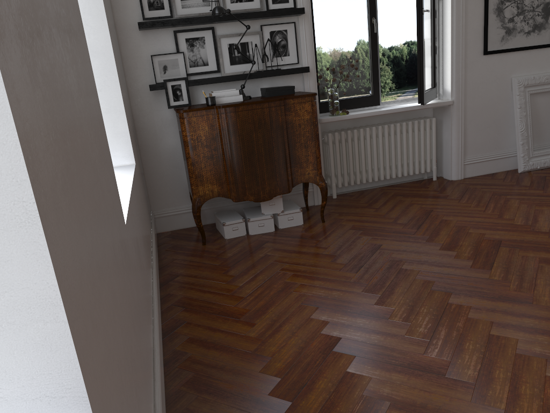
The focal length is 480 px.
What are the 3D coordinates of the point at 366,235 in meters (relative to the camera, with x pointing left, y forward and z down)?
(-0.78, 4.10, 0.16)

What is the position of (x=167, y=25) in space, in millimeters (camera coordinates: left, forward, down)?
(942, 4165, -1672)

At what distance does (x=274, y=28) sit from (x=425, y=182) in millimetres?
2448

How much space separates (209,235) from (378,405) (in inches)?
109

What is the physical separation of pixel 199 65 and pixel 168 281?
81.9 inches

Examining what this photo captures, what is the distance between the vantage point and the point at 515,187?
16.2 ft

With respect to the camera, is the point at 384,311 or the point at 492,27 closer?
the point at 384,311

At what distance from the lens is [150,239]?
3724mm

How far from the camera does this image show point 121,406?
1.18 meters

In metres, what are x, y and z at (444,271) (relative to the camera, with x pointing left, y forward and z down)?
(-1.17, 3.28, 0.37)

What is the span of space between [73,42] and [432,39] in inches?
180

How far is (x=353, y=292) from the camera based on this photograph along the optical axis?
312cm

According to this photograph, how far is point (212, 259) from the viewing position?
395 cm

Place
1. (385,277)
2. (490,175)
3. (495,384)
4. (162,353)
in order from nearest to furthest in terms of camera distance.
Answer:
(495,384)
(162,353)
(385,277)
(490,175)

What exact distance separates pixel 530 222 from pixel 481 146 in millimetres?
1742

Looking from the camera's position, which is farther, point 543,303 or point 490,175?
point 490,175

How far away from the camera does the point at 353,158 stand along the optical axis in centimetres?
532

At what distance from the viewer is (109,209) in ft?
5.37

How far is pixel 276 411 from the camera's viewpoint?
6.96 feet

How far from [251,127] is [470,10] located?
9.27 ft

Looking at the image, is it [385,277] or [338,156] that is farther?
[338,156]

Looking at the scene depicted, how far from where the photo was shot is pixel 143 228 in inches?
126

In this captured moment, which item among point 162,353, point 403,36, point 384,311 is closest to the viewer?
point 162,353
